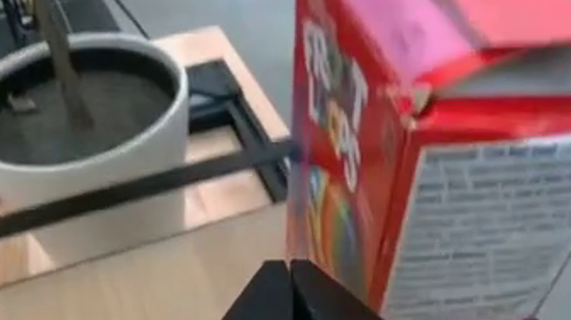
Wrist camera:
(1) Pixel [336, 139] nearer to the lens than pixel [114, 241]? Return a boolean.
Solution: True
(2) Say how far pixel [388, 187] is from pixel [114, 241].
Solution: About 26 cm
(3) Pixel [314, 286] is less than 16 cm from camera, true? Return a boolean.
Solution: True
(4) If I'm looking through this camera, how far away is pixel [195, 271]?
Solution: About 20 cm
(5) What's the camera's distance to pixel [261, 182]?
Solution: About 44 cm
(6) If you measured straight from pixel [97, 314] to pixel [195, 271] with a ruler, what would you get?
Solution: About 4 cm
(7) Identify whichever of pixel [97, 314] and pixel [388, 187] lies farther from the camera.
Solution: Pixel [97, 314]
